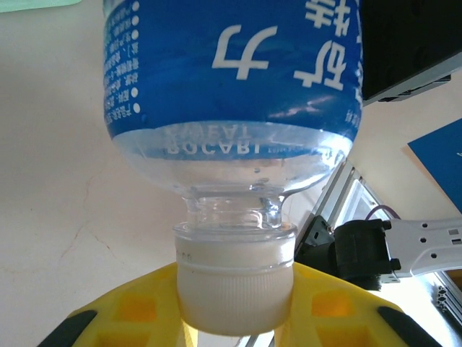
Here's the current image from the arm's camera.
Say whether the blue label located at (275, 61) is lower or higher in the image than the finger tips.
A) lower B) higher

B

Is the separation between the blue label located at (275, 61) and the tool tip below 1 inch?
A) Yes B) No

B

